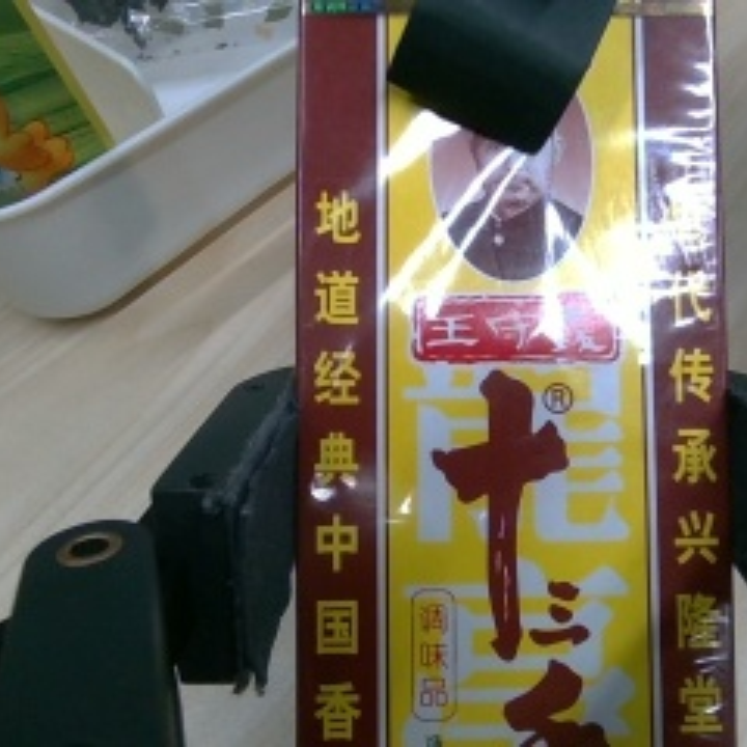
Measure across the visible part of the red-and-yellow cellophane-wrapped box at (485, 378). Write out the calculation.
Real size: about 5.3 cm
Opposite edges: (299, 382), (722, 375)
Size in pixels = sqrt((722 - 299)^2 + (382 - 375)^2) = 423 px
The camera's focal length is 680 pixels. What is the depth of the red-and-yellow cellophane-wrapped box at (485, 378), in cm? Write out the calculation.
Distance from the camera = focal length * real size / size in pixels = 680 * 5.3 / 423 = 8.5 cm
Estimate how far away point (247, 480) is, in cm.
6.6
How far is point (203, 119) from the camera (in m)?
0.186
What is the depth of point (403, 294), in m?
0.085
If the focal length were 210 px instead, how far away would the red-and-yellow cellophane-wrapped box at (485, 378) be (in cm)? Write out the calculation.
Distance from the camera = focal length * real size / size in pixels = 210 * 5.3 / 423 = 2.6 cm
